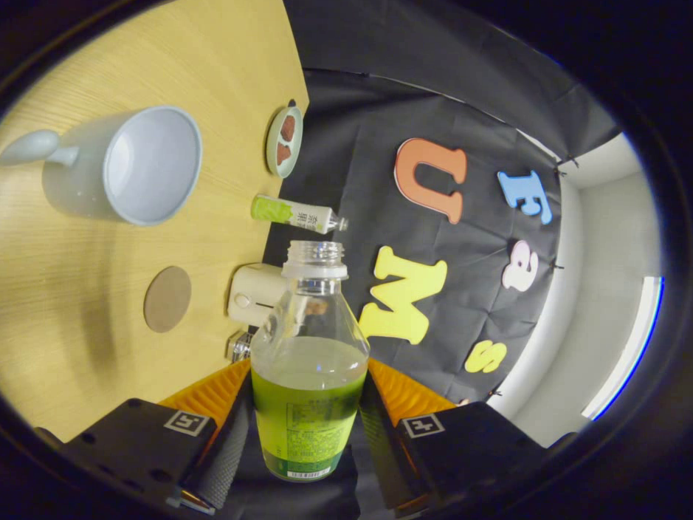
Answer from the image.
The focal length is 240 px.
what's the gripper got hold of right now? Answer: a clear bottle of green liquid
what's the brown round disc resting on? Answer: The brown disc is on the light wooden table.
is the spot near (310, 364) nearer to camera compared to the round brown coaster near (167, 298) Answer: yes
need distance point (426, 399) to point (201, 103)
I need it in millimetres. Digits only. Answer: 421
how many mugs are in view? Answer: one
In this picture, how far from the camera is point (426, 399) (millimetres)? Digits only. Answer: 90
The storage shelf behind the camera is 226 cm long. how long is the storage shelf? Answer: 226 cm
